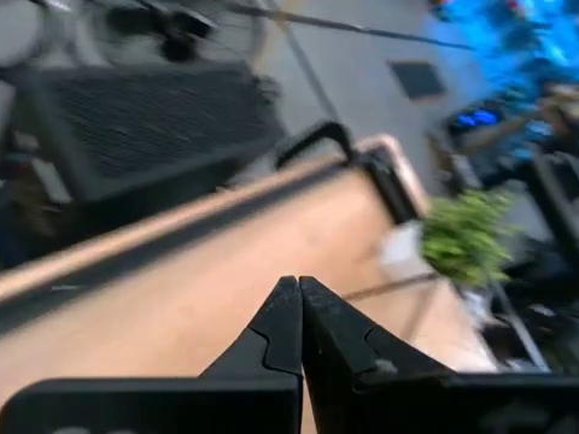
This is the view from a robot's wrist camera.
Operator: what is distance of pixel column 553, row 169 to the camera
Roughly is fine. Don't use digits.
Robot: one hundred nine centimetres
Operator: Give me the range from the camera to pixel column 350, row 160. Roughly is fine. Don't use digits.
Robot: fifty-seven centimetres
Operator: Is it pixel column 487, row 220 or pixel column 171, row 327 that's farther from the camera?
Robot: pixel column 487, row 220
Operator: Work out how far pixel column 317, row 23 is from the camera's viewpoint. Roughly is fine. Don't use digits.
Robot: two hundred eighty-three centimetres
Operator: Tell which is farther away: pixel column 256, row 245 or pixel column 367, row 232.
Robot: pixel column 367, row 232
Operator: Between pixel column 256, row 245 and pixel column 317, row 23, what's the distance? Roughly is fine. Don't use digits.
Robot: two hundred eighty-two centimetres
